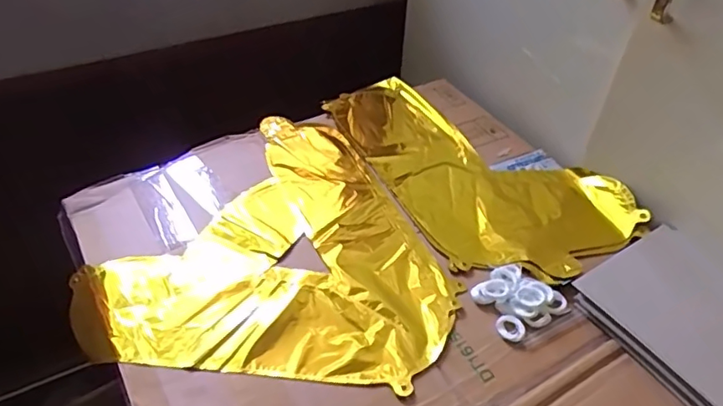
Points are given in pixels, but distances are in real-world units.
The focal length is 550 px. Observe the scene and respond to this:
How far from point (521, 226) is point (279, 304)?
294 millimetres

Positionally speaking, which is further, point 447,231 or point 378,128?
point 378,128

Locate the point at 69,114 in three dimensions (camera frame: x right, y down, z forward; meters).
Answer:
(-0.513, -0.156, 0.972)

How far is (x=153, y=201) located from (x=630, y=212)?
1.846ft

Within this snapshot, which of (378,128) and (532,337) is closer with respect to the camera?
(532,337)

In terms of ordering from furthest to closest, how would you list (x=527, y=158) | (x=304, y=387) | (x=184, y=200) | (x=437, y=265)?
(x=527, y=158)
(x=184, y=200)
(x=437, y=265)
(x=304, y=387)

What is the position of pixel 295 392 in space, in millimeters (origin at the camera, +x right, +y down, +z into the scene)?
(-58, 167, 488)

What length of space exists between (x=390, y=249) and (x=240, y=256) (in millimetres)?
161

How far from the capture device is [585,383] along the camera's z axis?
1.662ft

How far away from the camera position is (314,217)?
25.11 inches

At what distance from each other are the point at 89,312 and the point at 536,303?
1.481 ft

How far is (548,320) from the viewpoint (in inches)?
21.49

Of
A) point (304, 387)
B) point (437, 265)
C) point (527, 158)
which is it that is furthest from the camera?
point (527, 158)

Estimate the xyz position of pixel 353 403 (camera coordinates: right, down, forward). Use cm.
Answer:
(-0.7, 17.4, 48.0)

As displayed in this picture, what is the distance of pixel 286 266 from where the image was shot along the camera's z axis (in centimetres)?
58.1

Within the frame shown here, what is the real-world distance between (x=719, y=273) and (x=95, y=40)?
3.476 feet

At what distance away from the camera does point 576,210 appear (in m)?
0.680

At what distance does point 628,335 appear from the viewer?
21.43 inches

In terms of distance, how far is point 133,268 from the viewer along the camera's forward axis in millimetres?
570

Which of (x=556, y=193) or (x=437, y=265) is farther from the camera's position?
(x=556, y=193)

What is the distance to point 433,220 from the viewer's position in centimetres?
64.6

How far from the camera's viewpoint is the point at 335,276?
0.575m

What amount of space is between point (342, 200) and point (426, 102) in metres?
0.268
